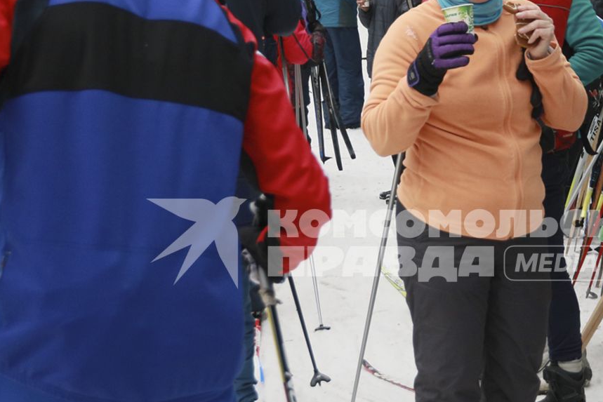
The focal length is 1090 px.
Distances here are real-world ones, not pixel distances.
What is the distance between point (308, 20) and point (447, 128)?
14.4ft

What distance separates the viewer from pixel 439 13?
310 centimetres

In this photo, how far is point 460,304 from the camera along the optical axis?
10.2 ft

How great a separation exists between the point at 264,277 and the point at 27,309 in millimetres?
555

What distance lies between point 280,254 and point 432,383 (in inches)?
39.6

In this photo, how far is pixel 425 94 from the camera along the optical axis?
289cm

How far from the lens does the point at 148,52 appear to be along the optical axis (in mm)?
1943

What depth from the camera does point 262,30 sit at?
4.56 meters

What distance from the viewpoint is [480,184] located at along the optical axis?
306cm

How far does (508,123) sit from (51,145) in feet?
5.02

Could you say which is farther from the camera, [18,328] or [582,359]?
[582,359]

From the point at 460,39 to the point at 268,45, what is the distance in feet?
7.13

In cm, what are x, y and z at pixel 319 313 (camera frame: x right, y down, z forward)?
(9, 57, 554)

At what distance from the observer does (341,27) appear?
10.00 meters

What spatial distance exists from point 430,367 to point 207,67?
1.48m

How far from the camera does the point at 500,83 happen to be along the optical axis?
9.98 ft

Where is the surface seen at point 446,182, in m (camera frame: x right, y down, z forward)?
(0.41, -0.05, 3.09)

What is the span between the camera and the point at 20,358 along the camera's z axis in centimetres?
197

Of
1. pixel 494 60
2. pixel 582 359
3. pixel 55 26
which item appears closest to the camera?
pixel 55 26

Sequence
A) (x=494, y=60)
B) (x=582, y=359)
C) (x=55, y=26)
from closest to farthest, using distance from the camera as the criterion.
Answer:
(x=55, y=26), (x=494, y=60), (x=582, y=359)

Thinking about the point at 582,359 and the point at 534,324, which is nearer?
the point at 534,324

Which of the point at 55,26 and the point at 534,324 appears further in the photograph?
the point at 534,324

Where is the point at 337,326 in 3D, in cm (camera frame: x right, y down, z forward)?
(18, 64, 552)
